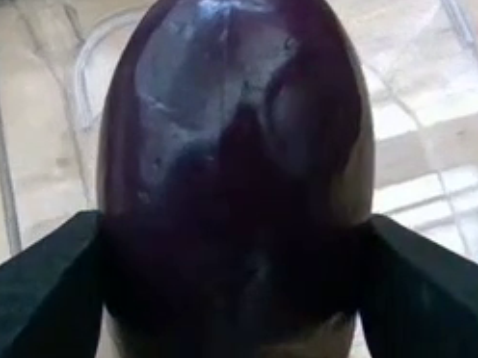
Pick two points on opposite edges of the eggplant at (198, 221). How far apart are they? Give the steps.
Actual span ≈ 3.9 cm
Endpoints: (105, 221), (363, 221)
Apparent span = 363 - 105 = 258 px
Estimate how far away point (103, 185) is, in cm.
9.8
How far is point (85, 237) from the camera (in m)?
0.10
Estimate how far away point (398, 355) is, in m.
0.09
